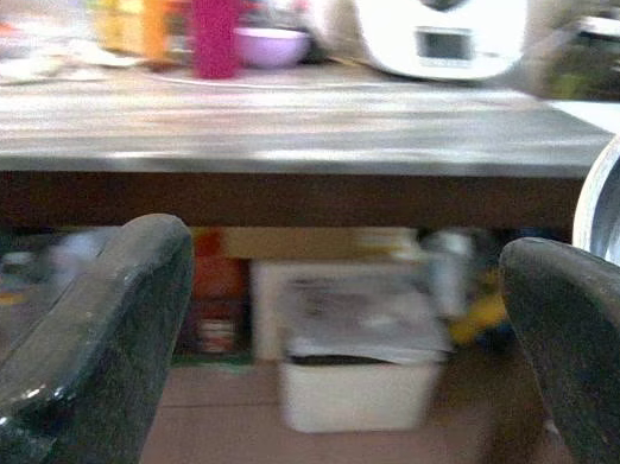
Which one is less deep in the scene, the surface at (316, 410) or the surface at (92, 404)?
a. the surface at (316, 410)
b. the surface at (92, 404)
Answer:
b.
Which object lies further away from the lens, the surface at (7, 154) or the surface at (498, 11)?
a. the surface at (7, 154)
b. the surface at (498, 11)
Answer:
b.
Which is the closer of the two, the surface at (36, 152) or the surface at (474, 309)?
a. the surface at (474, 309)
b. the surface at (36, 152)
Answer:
b.
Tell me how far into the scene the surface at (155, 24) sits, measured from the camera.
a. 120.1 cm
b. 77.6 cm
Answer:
b.
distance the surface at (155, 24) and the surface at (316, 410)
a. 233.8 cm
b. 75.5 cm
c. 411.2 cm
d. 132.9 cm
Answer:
b.
